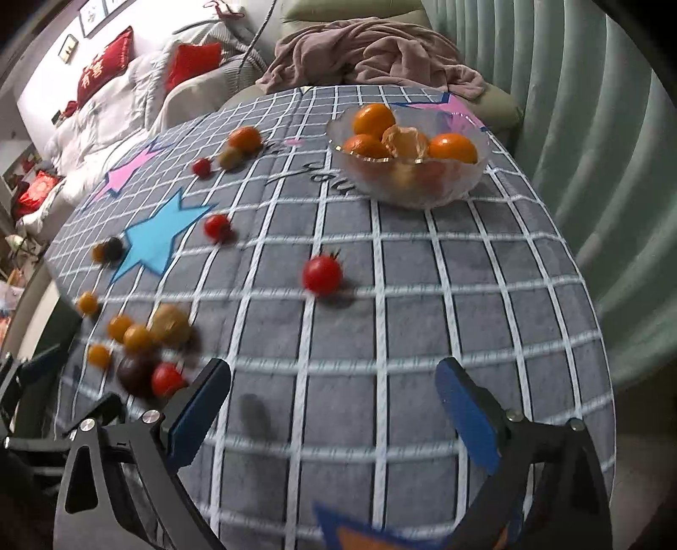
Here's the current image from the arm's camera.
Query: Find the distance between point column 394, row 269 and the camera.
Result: Somewhere near 15.1 cm.
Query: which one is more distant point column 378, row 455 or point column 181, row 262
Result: That's point column 181, row 262.
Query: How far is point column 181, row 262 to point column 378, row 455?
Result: I'd say 18.4 cm.
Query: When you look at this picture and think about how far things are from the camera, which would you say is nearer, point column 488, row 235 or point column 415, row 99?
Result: That would be point column 488, row 235.
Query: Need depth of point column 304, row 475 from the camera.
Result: Depth: 9.6 cm.
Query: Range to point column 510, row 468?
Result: 4.3 cm from the camera.
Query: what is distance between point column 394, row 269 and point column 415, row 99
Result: 35.3 cm
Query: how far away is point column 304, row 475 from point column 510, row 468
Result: 8.8 cm
